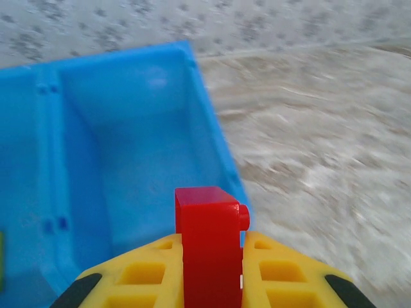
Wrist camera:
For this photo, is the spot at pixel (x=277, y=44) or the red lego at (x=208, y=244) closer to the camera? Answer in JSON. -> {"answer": "red lego at (x=208, y=244)"}
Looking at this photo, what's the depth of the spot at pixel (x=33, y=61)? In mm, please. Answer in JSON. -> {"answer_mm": 387}
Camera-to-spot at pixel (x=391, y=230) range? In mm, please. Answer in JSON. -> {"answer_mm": 323}
